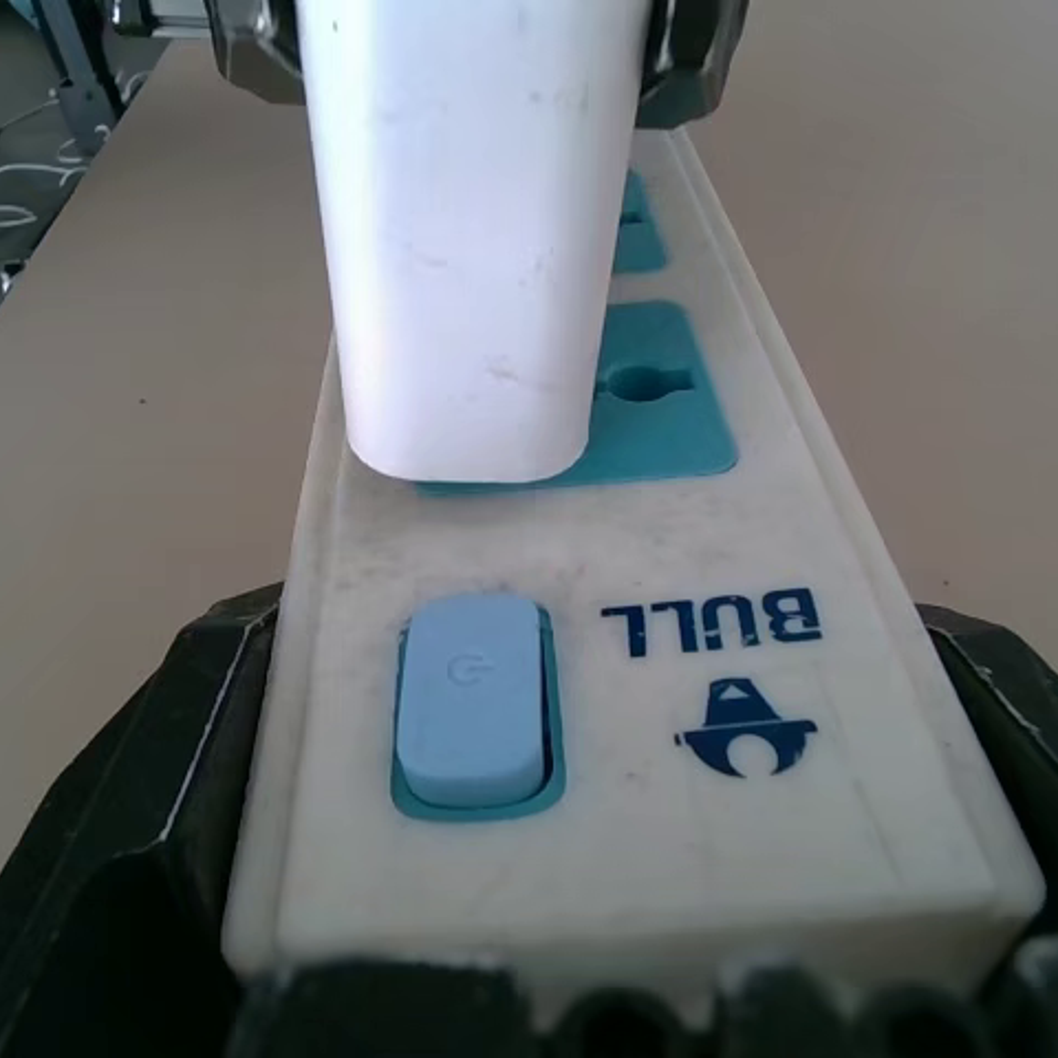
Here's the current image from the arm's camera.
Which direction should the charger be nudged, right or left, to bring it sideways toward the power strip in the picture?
right

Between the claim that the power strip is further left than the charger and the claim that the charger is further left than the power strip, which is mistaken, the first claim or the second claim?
the first claim

